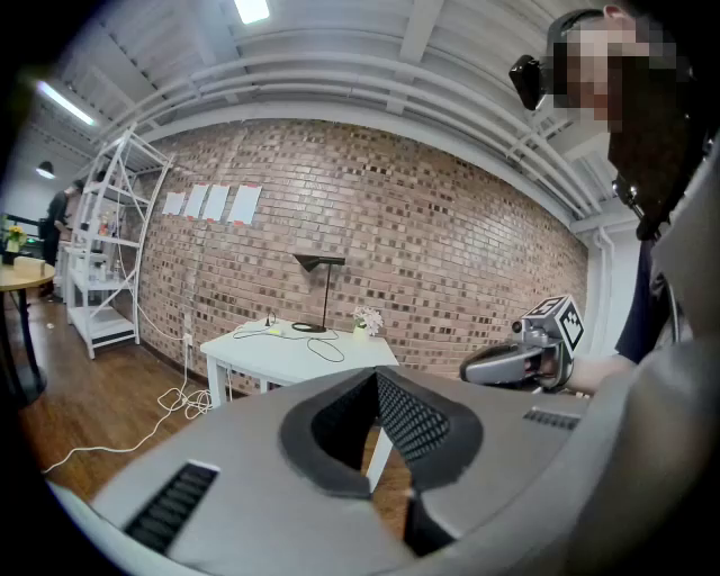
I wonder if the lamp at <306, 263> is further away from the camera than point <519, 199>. No
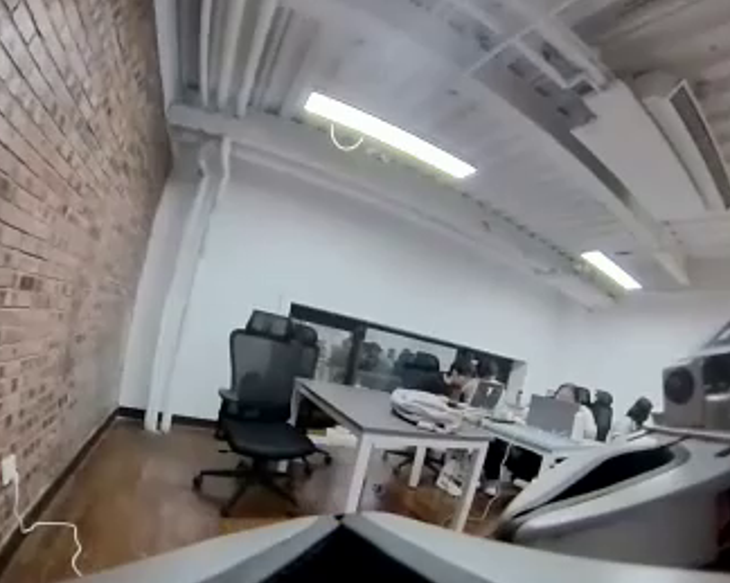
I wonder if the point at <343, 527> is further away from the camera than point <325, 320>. No
